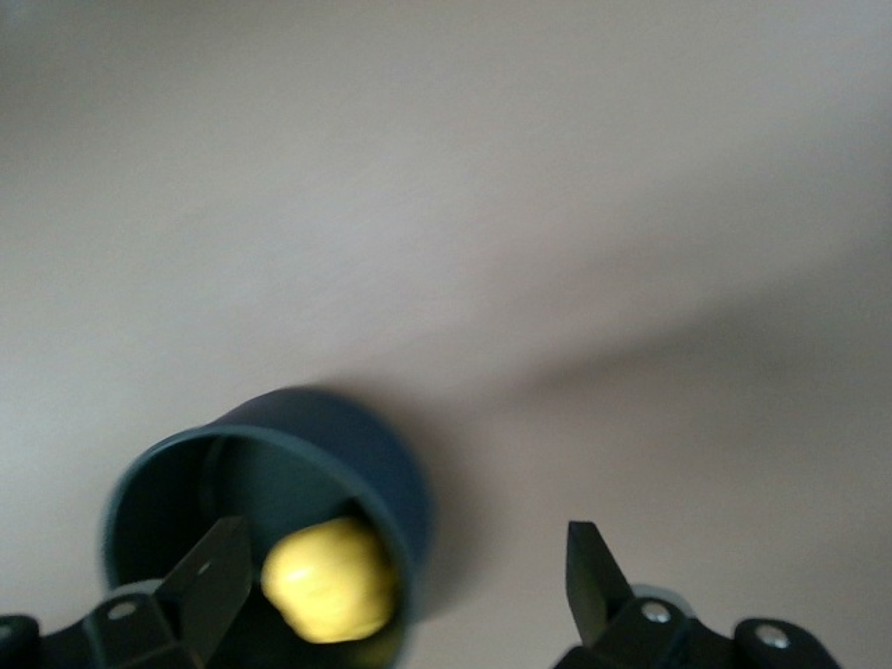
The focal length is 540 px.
the potato located at <331, 580> fingertip range:
14.5 cm
the pot located at <381, 475> horizontal side vs hand:
left
forward reach from fingertips to the pot located at <381, 475>:
11.3 cm
